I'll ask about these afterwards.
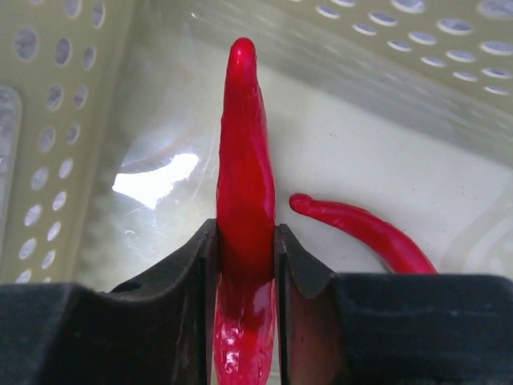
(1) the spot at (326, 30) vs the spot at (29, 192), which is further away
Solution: It would be the spot at (326, 30).
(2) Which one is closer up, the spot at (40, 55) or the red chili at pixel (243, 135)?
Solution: Going with the spot at (40, 55).
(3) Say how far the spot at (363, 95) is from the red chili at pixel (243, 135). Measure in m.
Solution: approx 0.063 m
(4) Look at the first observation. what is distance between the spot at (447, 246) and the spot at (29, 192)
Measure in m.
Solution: My estimate is 0.190 m.
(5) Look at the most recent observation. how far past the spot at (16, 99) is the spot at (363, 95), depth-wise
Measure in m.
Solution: By about 0.055 m.
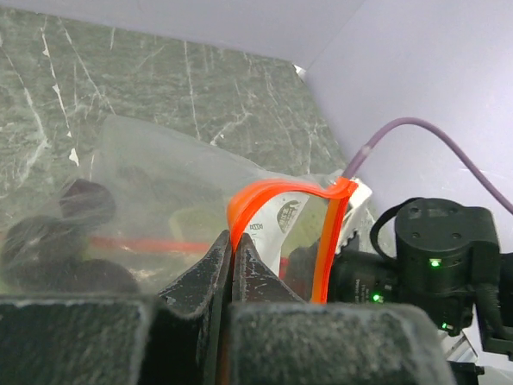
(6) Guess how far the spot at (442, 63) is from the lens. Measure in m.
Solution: Looks like 0.691 m.
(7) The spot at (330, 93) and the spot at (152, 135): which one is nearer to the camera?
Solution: That's the spot at (152, 135).
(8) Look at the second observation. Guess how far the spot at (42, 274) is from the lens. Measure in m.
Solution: I'd estimate 0.325 m.
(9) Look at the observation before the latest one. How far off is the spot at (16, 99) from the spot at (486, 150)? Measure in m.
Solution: approx 0.187 m
